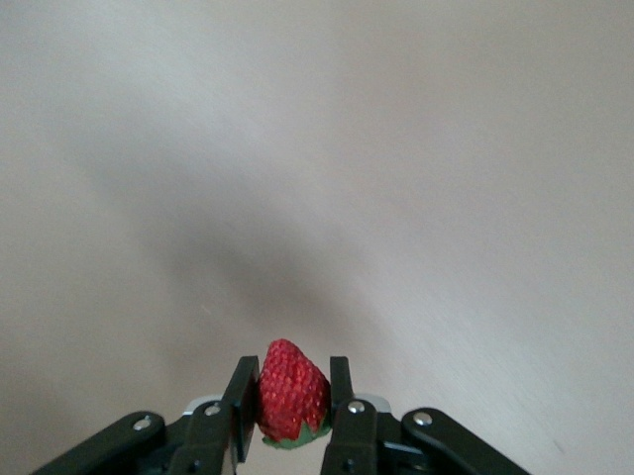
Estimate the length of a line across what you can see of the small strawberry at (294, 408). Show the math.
Physical span ≈ 3.4 cm
Opposite edges: (293, 447), (296, 346)
Span in the image = √((296 - 293)² + (447 - 346)²) = 101 px
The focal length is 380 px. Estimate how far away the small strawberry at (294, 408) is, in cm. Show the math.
Depth = focal length × physical span / span in the image = 380 × 3.4 / 101 = 12.8 cm
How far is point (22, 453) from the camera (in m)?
0.25
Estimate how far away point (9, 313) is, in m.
0.26
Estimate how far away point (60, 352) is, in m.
0.25
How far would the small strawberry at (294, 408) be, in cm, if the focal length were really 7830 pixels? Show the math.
Depth = focal length × physical span / span in the image = 7830 × 3.4 / 101 = 263.6 cm
